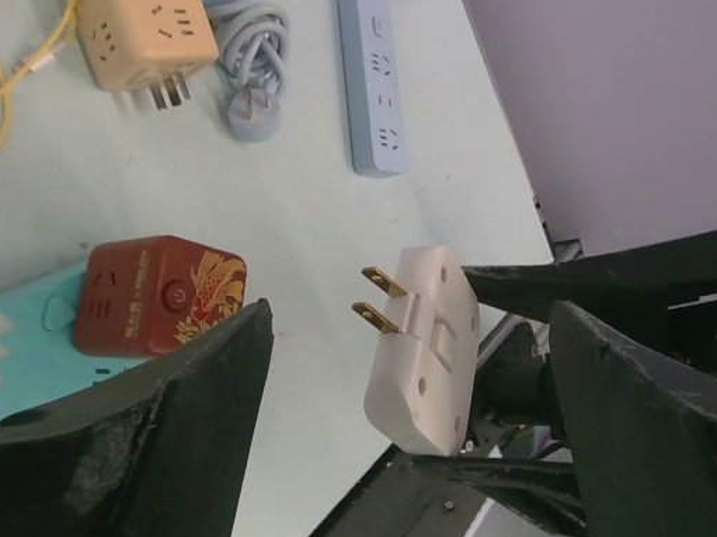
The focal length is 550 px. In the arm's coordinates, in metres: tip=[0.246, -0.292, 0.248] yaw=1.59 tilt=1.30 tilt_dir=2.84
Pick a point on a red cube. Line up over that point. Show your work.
Red cube: pixel (157, 293)
Spot straight below the gripper: (87, 354)
Offset right in the image ≈ -0.005 m (as if seen from straight overhead; perspective puts the point's pixel right of the landing spot)
Offset up in the image ≈ 0.022 m
Image right, in the arm's axes = (cos(yaw), sin(yaw)) = (cos(1.59), sin(1.59)) = (-0.019, 1.000)
Image up, in the arm's axes = (-sin(yaw), cos(yaw)) = (-1.000, -0.019)
Move = offset right × image right + offset up × image up = -0.005 × (-0.019, 1.000) + 0.022 × (-1.000, -0.019) = (-0.022, -0.005) m
Goal = tip + move = (0.246, -0.292) + (-0.022, -0.005) = (0.224, -0.297) m
Length of the move = √((-0.022)² + (-0.005)²) = 0.023 m
Lined up before moving (within 0.02 m)? 0.023 ≥ 0.02, so no
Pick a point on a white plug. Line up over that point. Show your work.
White plug: pixel (417, 345)
Spot straight below the gripper: (87, 354)
Offset right in the image ≈ 0.018 m
Offset up in the image ≈ -0.008 m
Image right, in the arm's axes = (cos(yaw), sin(yaw)) = (cos(1.59), sin(1.59)) = (-0.019, 1.000)
Image up, in the arm's axes = (-sin(yaw), cos(yaw)) = (-1.000, -0.019)
Move = offset right × image right + offset up × image up = 0.018 × (-0.019, 1.000) + (-0.008) × (-1.000, -0.019) = (0.008, 0.018) m
Goal = tip + move = (0.246, -0.292) + (0.008, 0.018) = (0.254, -0.274) m
Length of the move = √(0.008² + 0.018²) = 0.01970 m
Lined up before moving (within 0.02 m)? 0.01970 < 0.02, so yes
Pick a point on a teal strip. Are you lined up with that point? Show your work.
Teal strip: pixel (17, 338)
Spot straight below the gripper: (87, 354)
Offset right in the image ≈ -0.044 m
Offset up in the image ≈ 0.003 m
Image right, in the arm's axes = (cos(yaw), sin(yaw)) = (cos(1.59), sin(1.59)) = (-0.019, 1.000)
Image up, in the arm's axes = (-sin(yaw), cos(yaw)) = (-1.000, -0.019)
Move = offset right × image right + offset up × image up = -0.044 × (-0.019, 1.000) + 0.003 × (-1.000, -0.019) = (-0.002, -0.044) m
Goal = tip + move = (0.246, -0.292) + (-0.002, -0.044) = (0.244, -0.336) m
Length of the move = √((-0.002)² + (-0.044)²) = 0.044 m
Lined up (within 0.02 m)? 0.044 ≥ 0.02, so no
